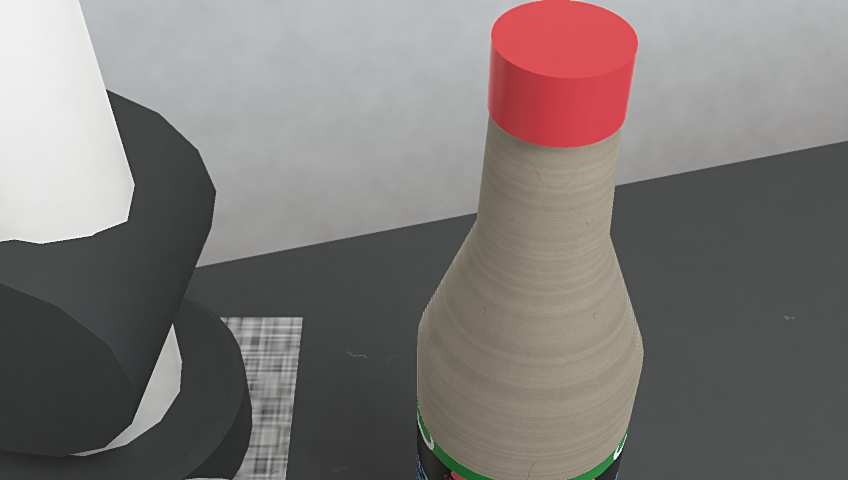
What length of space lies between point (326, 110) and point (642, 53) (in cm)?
28.4

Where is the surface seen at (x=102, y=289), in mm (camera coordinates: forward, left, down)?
(306, 96, 15)

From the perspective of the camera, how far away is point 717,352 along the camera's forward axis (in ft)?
1.48

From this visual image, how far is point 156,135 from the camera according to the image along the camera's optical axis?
35.2cm

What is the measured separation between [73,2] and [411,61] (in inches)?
22.18

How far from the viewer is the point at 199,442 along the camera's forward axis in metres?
0.37

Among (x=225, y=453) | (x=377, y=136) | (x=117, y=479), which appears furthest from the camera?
(x=377, y=136)

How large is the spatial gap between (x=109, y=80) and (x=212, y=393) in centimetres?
44.7

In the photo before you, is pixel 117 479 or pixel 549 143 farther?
pixel 117 479

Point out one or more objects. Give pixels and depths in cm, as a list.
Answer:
- bottle [538, 267]: 23.3 cm

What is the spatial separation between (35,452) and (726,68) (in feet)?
2.49

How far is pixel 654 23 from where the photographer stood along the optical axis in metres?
0.88

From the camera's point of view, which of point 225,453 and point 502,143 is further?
point 225,453

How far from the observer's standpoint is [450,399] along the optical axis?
258 millimetres

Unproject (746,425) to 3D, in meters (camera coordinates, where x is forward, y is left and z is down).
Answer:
(0.423, -0.133, 0.077)

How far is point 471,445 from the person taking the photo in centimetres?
26.3

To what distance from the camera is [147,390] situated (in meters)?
0.36

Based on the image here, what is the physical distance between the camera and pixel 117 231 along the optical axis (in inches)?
12.60
